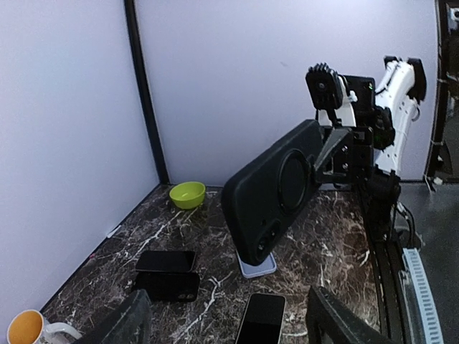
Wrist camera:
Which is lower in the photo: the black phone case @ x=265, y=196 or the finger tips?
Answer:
the finger tips
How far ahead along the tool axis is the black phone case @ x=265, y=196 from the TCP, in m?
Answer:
roughly 0.093 m
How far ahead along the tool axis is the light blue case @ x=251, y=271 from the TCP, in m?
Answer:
roughly 0.306 m
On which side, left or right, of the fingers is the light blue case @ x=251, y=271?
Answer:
right
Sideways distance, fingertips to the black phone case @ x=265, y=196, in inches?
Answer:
1.1 in to the right
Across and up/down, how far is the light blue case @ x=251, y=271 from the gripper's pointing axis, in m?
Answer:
0.055 m to the right; 0.308 m down
